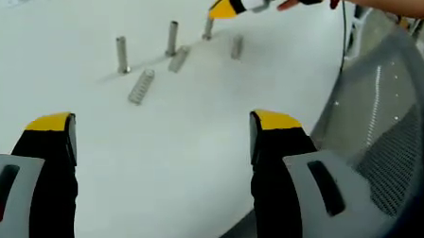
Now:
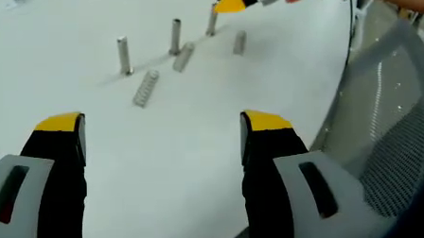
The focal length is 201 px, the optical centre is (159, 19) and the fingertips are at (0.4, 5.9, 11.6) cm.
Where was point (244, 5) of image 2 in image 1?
[235, 12]
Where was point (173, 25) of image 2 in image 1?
[171, 26]
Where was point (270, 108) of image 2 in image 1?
[277, 108]
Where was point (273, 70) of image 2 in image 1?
[267, 74]
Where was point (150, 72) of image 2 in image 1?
[146, 71]
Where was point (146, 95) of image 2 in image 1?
[142, 93]
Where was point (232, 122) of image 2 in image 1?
[232, 122]
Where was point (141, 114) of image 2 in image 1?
[136, 112]
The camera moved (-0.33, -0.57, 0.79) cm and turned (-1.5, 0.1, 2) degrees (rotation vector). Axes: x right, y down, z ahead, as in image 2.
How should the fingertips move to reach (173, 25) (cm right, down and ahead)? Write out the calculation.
Same point in image 1: (171, 26)
Lens distortion: small
Corrected for the turn = (171, 26) rotated by (1.5, -0.1, -2) degrees = (171, 20)
Disparity in y = 20 - 25 = -5 px, too small to triangulate
Depth by eye ≈ 26.9 cm
Right of the camera = (x - centre x) · depth / focal length = (173 - 159) · 26.9 / 201 = 1.9 cm
Down from the camera = (y - centre y) · depth / focal length = (25 - 19) · 26.9 / 201 = 0.8 cm
From the fingertips = (right, down, depth) - fingertips = (1.9, 0.8, 26.9) - (0.4, 5.9, 11.6) = (1.5, -5.1, 15.3) cm
Would the fingertips close on that exact spot? no
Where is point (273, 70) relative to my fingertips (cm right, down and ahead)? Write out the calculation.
Same point in image 1: (267, 74)
Lens distortion: too large to triangulate
Depth by eye ≈ 26.6 cm
Right of the camera ≈ 17.4 cm
Down from the camera ≈ 7.7 cm
From the fingertips = (right, down, depth) - fingertips = (17.4, 7.7, 26.6) - (0.4, 5.9, 11.6) = (17.0, 1.8, 15.0) cm
Would the fingertips close on that exact spot? no
